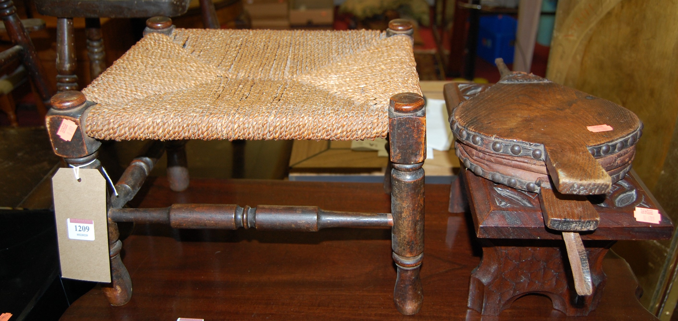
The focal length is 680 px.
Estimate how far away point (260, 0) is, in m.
2.216
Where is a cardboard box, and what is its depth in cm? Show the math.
Location: (311, 16)
Opposite edges: (289, 17), (333, 15)
Size in the image = √((333 − 289)² + (17 − 15)²) = 44 px
Actual size ≈ 14.4 cm
Distance from the camera = focal length × actual size ÷ size in the image = 680 × 14.4 ÷ 44 = 222.5 cm
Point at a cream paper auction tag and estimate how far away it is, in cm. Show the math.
Location: (81, 224)
Opposite edges: (72, 168), (88, 280)
Size in the image = √((88 − 72)² + (280 − 168)²) = 113 px
Actual size ≈ 12.9 cm
Distance from the camera = focal length × actual size ÷ size in the image = 680 × 12.9 ÷ 113 = 77.6 cm
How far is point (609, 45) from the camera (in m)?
1.043
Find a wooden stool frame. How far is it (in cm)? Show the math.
Location: (264, 215)
Opposite edges: (55, 153), (421, 201)
Size in the image = √((421 − 55)² + (201 − 153)²) = 369 px
Actual size ≈ 42.7 cm
Distance from the camera = focal length × actual size ÷ size in the image = 680 × 42.7 ÷ 369 = 78.7 cm
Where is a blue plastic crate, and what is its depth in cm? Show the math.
Location: (497, 38)
Opposite edges: (493, 64), (499, 14)
Size in the image = √((499 − 493)² + (64 − 14)²) = 50 px
Actual size ≈ 14.6 cm
Distance from the camera = focal length × actual size ÷ size in the image = 680 × 14.6 ÷ 50 = 198.6 cm
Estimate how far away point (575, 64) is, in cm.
112.2
